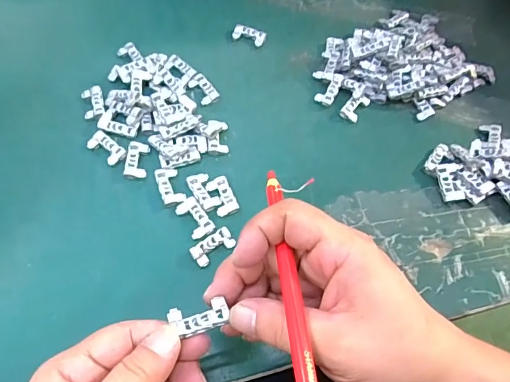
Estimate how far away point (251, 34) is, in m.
0.397
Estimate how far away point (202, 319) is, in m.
0.207
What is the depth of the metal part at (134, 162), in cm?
32.3
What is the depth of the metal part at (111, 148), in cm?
32.7
